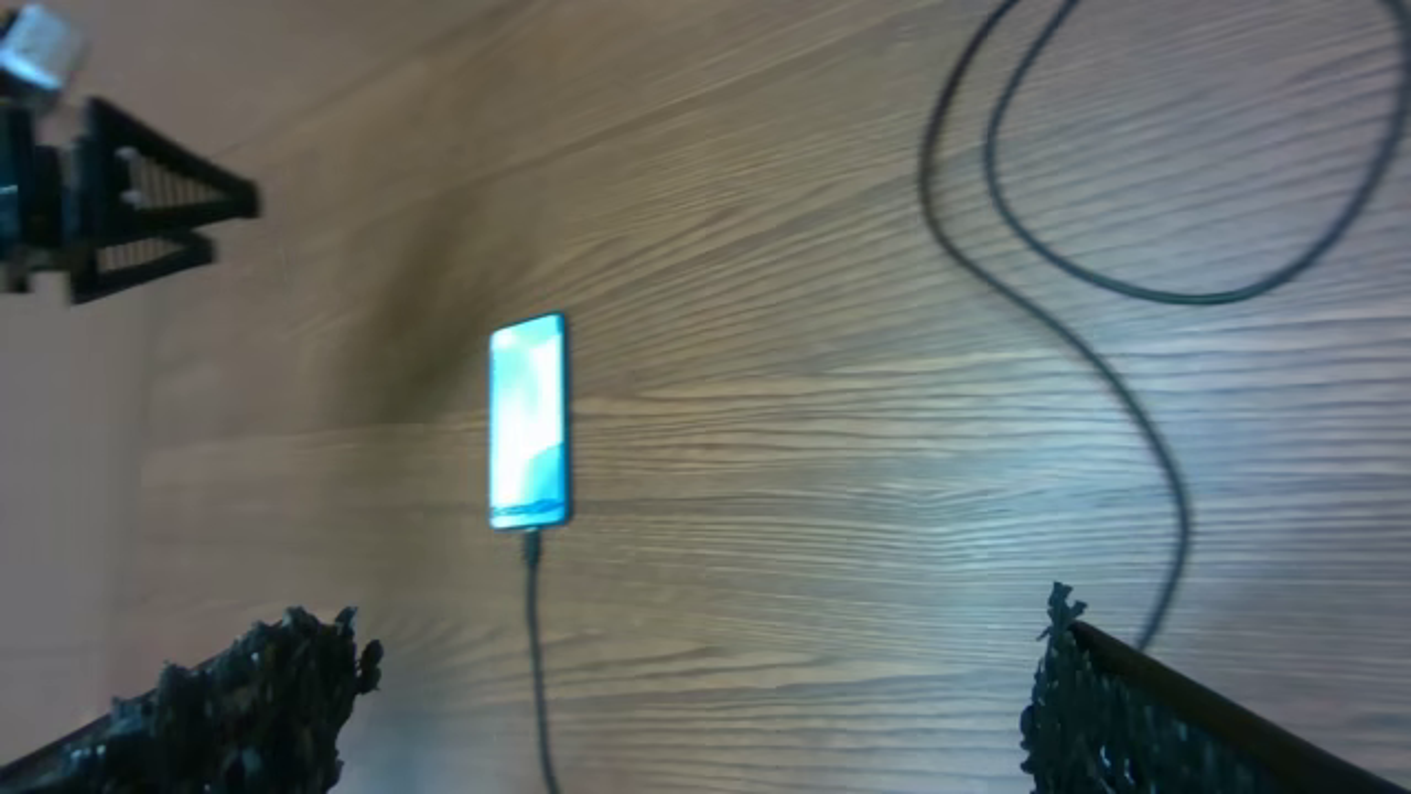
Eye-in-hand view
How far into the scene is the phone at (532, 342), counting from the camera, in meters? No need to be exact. 0.55 meters.
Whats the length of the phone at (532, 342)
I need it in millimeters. 156 millimeters.
